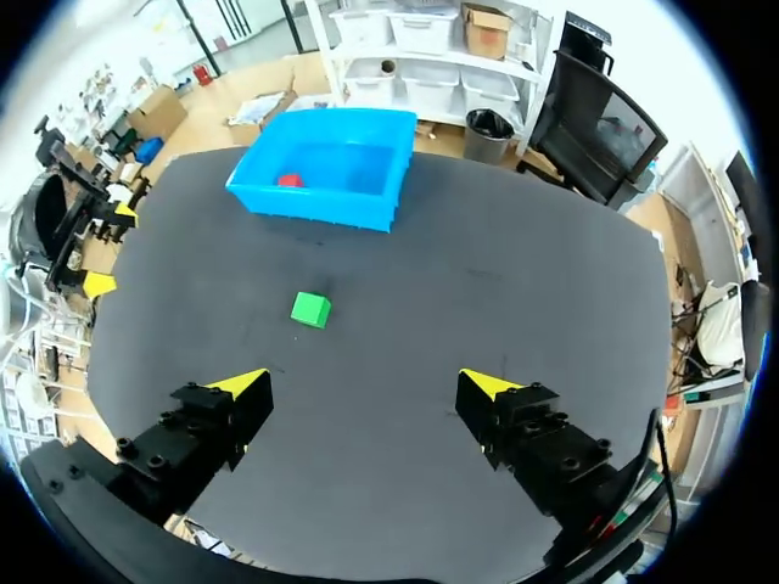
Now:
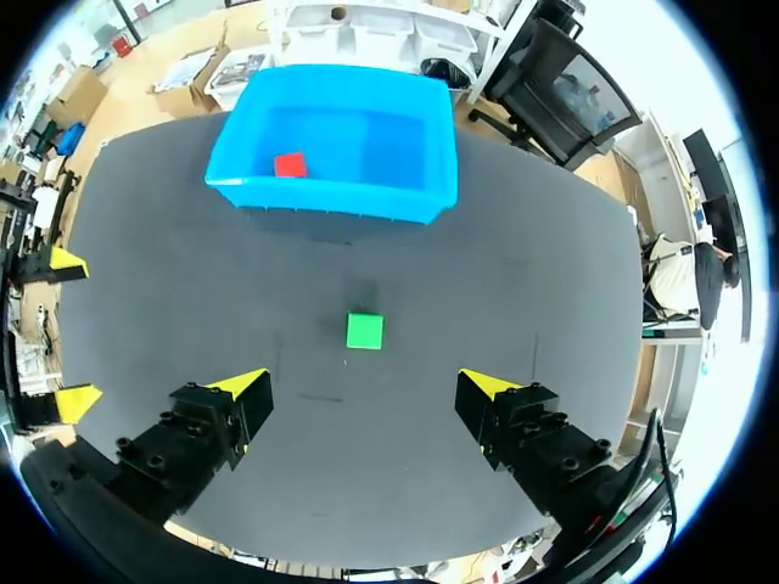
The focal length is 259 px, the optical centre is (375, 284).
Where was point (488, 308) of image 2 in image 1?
[440, 314]
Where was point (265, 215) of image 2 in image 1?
[268, 219]
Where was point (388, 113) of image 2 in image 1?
[379, 145]
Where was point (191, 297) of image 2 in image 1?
[205, 270]
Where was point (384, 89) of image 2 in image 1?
[370, 124]
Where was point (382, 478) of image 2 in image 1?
[302, 463]
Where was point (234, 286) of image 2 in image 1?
[234, 266]
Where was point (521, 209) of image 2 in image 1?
[497, 225]
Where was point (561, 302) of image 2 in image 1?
[541, 324]
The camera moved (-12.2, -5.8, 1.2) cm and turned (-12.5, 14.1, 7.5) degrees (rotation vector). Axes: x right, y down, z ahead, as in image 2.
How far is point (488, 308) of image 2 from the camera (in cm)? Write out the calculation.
In image 1: (440, 314)
Lens distortion: too large to triangulate
Depth by eye: about 26.2 cm
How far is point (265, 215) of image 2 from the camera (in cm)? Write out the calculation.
In image 1: (268, 219)
Lens distortion: too large to triangulate
Depth by eye: about 24.7 cm
